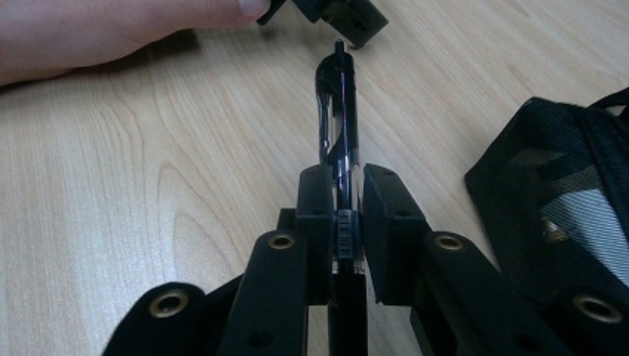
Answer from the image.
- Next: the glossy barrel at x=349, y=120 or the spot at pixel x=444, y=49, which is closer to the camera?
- The glossy barrel at x=349, y=120 is closest.
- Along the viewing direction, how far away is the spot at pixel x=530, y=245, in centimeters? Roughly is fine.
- 12 cm, roughly.
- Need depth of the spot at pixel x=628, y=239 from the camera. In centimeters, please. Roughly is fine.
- I'd estimate 9 cm.
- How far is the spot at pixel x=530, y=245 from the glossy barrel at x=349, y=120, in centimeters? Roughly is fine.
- My estimate is 8 cm.
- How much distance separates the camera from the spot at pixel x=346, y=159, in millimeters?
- The depth is 112 mm.
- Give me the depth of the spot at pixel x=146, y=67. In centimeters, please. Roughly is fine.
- Roughly 19 cm from the viewpoint.
